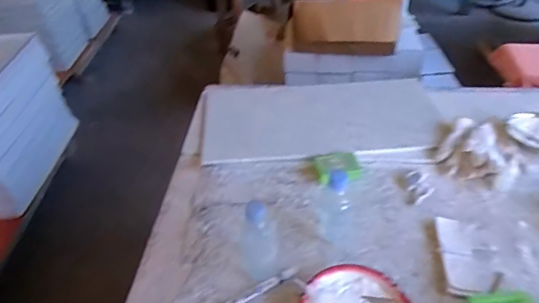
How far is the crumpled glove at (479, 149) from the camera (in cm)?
97.8
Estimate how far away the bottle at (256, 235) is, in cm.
74.1
